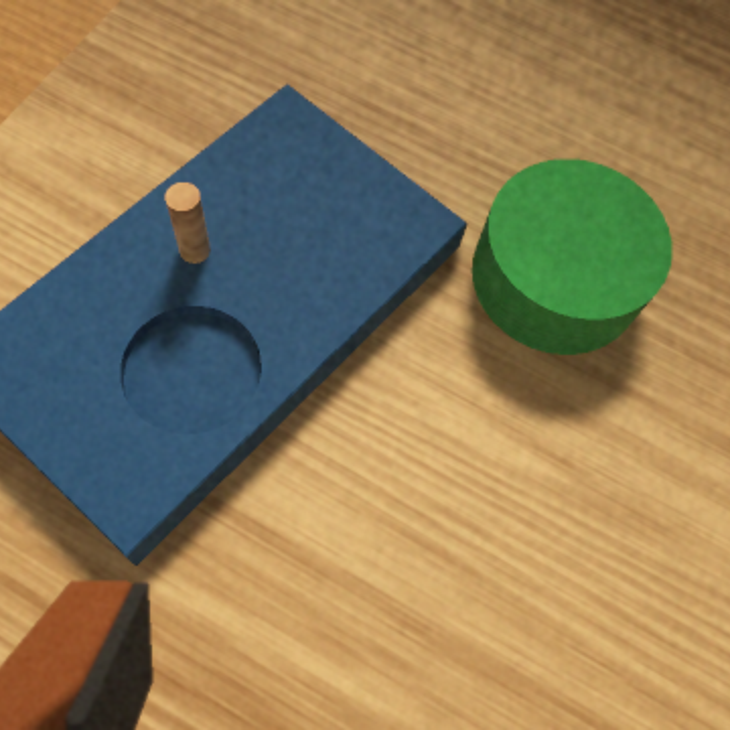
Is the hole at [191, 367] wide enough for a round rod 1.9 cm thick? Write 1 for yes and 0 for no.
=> 1
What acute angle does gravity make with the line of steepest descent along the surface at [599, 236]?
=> roughly 90 degrees
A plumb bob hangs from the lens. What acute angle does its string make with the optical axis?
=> roughly 23 degrees
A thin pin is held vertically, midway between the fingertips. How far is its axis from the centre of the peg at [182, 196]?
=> roughly 13.3 cm
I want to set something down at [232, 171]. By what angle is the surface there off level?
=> roughly 0 degrees
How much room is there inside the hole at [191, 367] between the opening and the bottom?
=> roughly 0.5 cm
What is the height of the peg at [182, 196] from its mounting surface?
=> roughly 2.7 cm
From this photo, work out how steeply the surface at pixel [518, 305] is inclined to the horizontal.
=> roughly 89 degrees
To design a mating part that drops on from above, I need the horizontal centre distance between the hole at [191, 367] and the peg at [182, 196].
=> roughly 3.8 cm
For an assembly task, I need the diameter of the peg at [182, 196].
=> roughly 0.9 cm
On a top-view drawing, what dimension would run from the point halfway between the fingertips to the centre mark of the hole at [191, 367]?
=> roughly 10.1 cm
